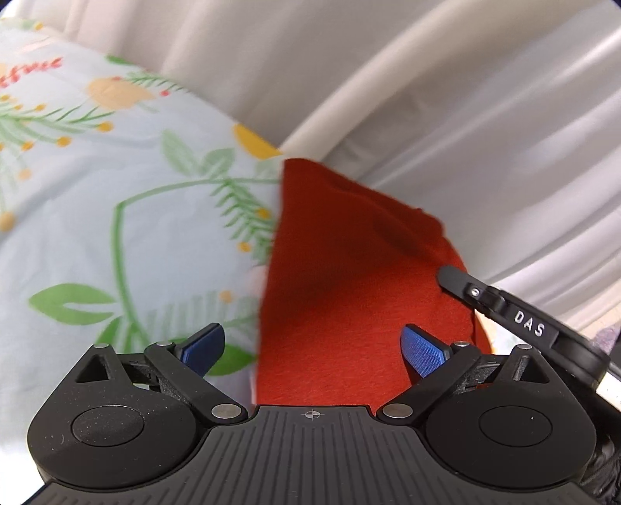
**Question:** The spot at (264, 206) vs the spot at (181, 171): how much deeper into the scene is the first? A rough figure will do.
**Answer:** By about 4 cm.

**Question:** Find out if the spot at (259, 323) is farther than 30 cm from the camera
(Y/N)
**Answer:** N.

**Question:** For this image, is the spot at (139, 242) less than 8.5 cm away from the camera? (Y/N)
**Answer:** N.

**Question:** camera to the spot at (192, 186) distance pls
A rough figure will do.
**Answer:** Looks like 21 cm.

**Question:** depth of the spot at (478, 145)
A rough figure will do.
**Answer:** I'd estimate 32 cm.

